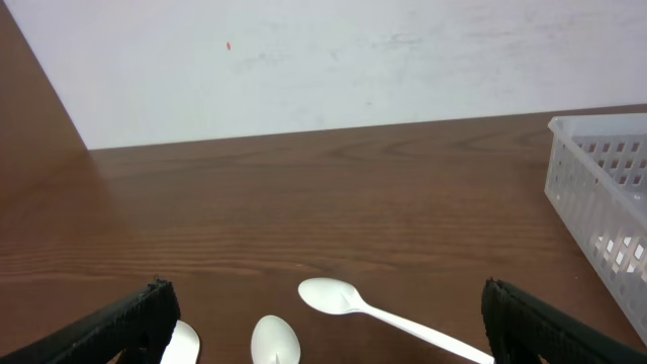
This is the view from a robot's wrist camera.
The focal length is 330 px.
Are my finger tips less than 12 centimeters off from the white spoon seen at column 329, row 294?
No.

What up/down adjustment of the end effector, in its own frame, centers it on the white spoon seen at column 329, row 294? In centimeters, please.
down 14.9

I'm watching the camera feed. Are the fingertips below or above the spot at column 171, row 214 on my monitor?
Below.

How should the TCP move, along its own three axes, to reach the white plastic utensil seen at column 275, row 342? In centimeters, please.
left 4.0, down 15.9 and forward 10.9

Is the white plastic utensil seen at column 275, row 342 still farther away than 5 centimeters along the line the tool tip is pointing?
Yes.

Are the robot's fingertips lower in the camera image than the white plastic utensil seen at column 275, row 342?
No.

